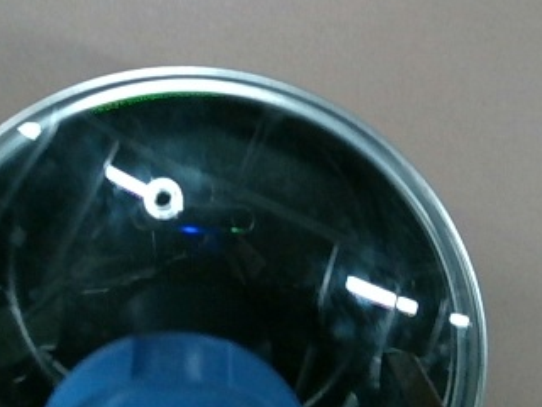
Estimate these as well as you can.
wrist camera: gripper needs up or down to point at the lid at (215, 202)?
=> up
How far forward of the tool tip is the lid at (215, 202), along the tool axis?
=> 18 mm
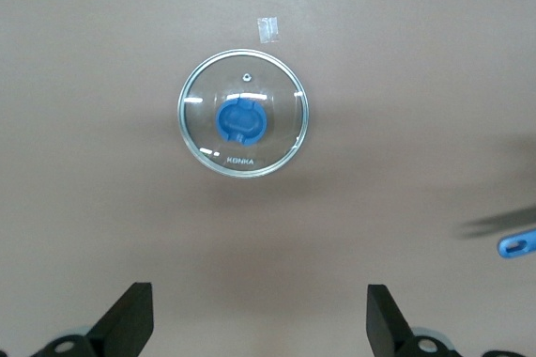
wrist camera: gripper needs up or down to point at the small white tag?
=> up
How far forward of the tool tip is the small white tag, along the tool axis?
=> 304 mm
